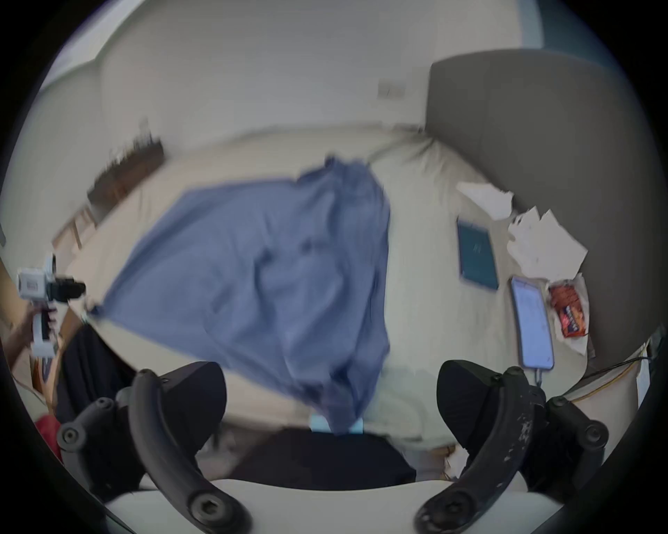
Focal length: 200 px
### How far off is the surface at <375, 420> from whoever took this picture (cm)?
15.8

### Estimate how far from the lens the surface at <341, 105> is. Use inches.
39.6

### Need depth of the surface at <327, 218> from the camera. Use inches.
13.2

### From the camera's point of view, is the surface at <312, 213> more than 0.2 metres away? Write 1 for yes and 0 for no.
1

